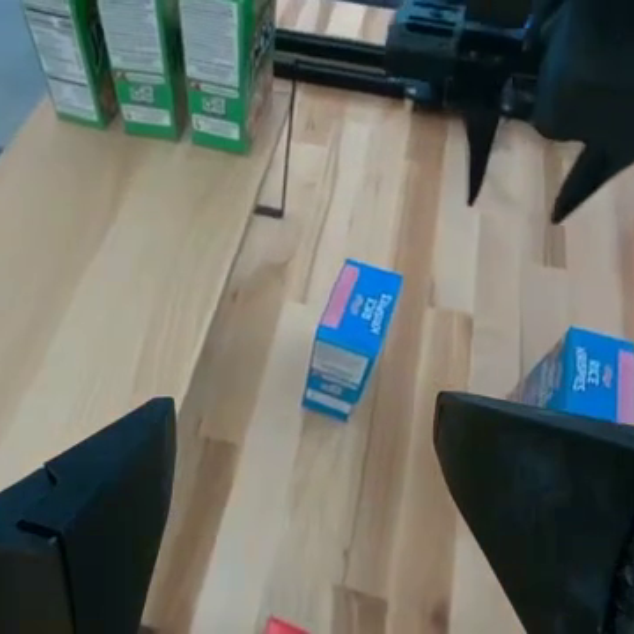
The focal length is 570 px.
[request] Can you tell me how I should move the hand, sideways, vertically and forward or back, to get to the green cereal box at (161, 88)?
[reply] Getting the fingertips onto the green cereal box at (161, 88) requires moving 7.3 centimetres to the left, 7.3 centimetres up and 33.1 centimetres forward.
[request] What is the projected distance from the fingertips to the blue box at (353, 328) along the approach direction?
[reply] Only counting the approach direction, the blue box at (353, 328) is forward of the fingertip plane by 26.4 centimetres.
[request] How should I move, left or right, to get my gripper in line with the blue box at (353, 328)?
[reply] Horizontally, the blue box at (353, 328) is offset from the gripper to the right.
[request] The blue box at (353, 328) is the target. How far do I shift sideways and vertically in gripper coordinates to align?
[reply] The sideways and vertical offset from the gripper's axis to the blue box at (353, 328) is 5.8 centimetres to the right and 8.0 centimetres down.
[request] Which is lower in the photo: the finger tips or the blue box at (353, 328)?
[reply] In the photo, the finger tips appear lower than the blue box at (353, 328).
